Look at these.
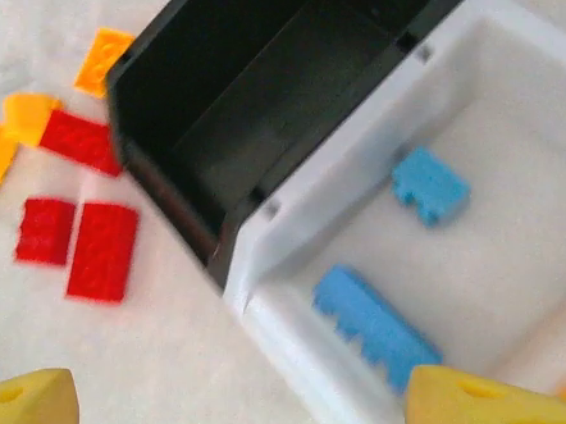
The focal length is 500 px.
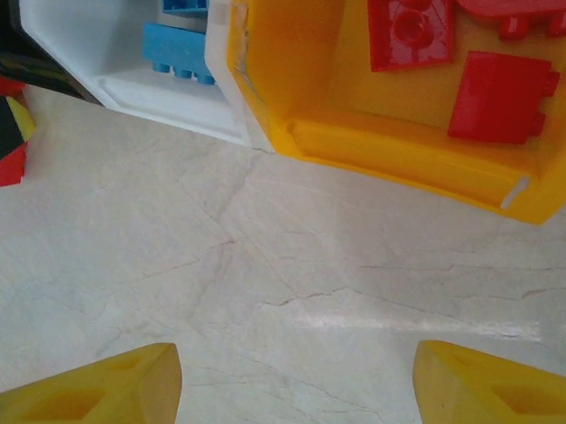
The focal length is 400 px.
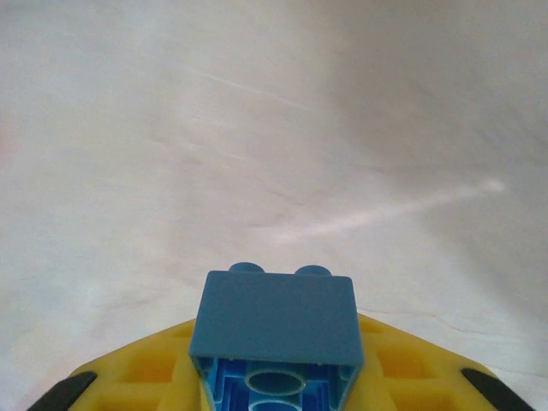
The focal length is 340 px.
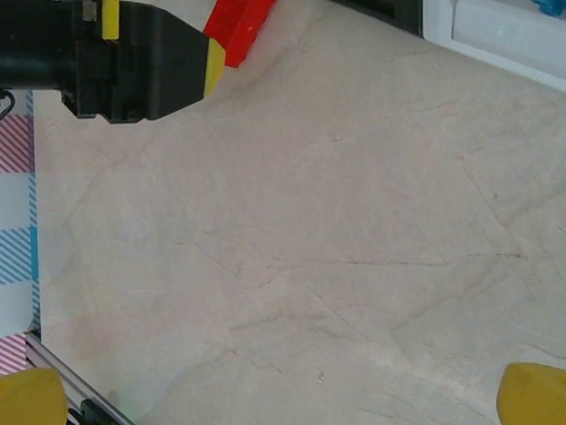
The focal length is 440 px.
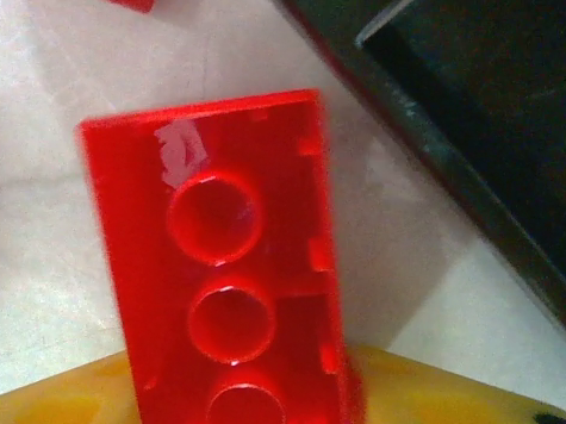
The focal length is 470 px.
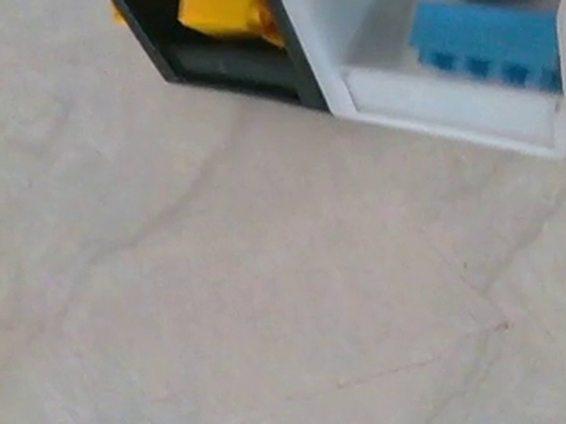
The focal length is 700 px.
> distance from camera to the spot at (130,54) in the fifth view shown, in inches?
3.1 in from the camera.
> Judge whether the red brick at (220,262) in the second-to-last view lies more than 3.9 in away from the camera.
no
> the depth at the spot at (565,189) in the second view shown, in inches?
Depth: 4.9 in.
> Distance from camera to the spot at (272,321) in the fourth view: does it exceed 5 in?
yes
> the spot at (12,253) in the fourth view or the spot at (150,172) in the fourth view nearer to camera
That's the spot at (150,172) in the fourth view.
